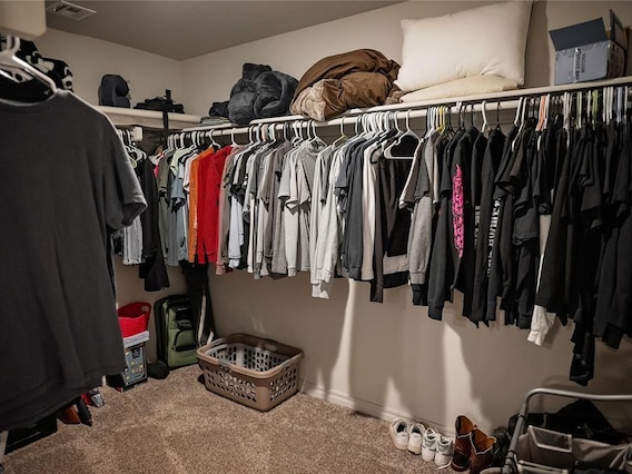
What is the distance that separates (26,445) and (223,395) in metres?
1.10

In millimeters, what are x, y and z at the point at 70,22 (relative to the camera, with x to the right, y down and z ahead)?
(-1527, -1333, 2625)

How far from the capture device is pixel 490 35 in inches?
74.3

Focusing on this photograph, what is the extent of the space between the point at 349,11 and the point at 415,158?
3.84ft

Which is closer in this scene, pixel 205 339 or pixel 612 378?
pixel 612 378

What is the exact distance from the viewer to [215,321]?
3466mm

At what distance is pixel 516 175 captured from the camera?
1611mm

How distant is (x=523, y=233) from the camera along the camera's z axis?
1.61m

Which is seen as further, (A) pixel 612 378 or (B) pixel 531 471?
(A) pixel 612 378

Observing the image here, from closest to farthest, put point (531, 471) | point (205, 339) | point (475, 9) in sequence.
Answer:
point (531, 471) → point (475, 9) → point (205, 339)

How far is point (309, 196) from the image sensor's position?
220cm

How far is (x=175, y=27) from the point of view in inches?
107

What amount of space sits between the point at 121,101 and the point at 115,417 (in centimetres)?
202

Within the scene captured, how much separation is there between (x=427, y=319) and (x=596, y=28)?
1539 mm

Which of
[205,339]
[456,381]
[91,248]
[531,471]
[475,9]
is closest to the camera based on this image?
[91,248]

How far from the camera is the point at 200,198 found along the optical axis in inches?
101

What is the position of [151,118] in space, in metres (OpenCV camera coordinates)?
(-1.11, -0.80, 2.87)

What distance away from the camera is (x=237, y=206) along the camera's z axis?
2409 mm

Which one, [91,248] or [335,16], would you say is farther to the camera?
[335,16]

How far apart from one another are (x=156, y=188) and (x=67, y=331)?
1826mm

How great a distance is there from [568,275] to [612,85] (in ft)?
2.40

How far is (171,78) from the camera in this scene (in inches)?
135

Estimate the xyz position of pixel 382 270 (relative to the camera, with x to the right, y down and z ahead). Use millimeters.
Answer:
(302, 155, 1974)
